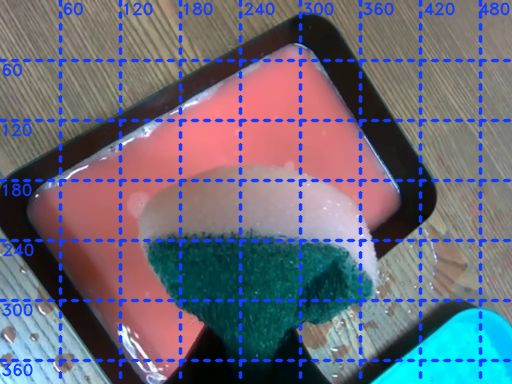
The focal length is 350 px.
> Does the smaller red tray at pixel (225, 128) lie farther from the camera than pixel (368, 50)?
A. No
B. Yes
A
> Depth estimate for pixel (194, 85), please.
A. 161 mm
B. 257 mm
B
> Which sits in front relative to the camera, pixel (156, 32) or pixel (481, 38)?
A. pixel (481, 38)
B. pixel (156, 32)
B
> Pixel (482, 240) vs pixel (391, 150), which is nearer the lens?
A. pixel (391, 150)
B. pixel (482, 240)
A
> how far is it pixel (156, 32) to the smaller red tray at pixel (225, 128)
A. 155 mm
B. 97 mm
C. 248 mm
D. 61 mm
B
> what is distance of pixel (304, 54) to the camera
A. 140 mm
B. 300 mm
B
